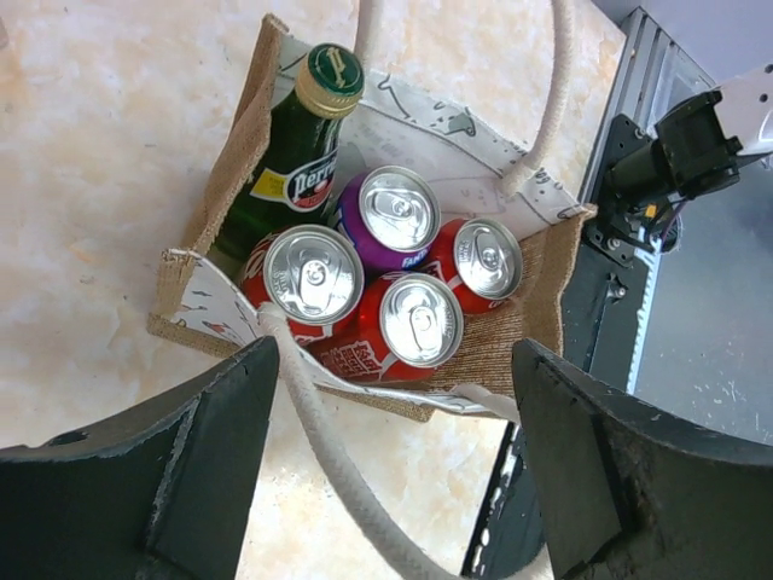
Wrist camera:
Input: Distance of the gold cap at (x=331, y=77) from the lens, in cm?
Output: around 18.9 centimeters
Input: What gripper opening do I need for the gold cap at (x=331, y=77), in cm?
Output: around 2.7 centimeters
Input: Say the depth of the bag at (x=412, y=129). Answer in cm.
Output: around 27.1 centimeters
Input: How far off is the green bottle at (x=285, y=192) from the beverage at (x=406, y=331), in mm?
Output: around 98 millimeters
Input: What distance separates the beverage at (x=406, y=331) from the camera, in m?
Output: around 0.260 meters
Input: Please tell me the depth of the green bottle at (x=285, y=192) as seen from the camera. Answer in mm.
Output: around 244 millimeters
